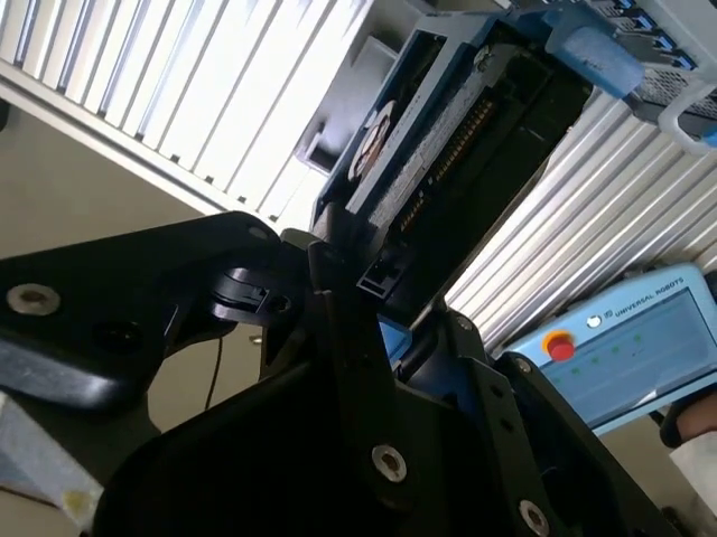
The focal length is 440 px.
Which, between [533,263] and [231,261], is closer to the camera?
[231,261]

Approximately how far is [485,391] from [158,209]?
4.418 feet

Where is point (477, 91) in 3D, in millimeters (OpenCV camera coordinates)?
(28, -41, 102)

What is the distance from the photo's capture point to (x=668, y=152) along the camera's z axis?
0.461m

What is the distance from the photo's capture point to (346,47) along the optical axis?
409 mm

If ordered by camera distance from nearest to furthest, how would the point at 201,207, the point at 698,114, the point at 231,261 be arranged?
the point at 231,261 → the point at 698,114 → the point at 201,207

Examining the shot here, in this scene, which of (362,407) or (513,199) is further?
(513,199)

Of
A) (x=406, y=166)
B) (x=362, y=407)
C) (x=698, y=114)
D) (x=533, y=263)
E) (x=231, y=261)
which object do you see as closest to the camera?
(x=362, y=407)

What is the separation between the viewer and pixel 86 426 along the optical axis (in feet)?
0.202

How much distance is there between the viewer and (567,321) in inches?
20.53

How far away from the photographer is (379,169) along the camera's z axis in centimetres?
13.5

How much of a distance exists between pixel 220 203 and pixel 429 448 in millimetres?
446

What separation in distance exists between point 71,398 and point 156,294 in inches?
0.87

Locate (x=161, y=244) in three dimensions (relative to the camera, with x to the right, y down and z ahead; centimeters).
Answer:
(-4.0, -0.5, 8.9)

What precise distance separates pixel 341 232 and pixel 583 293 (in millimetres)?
499

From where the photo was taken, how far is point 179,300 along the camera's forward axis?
9.0cm

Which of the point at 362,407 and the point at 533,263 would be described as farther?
the point at 533,263

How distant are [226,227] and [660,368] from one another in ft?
2.131

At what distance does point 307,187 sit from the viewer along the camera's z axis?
47.4 cm

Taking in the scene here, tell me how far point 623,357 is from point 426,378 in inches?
21.73

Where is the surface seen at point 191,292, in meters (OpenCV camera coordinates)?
(-0.035, 0.005, 0.093)

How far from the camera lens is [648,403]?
0.603 m

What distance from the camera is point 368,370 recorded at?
81 millimetres
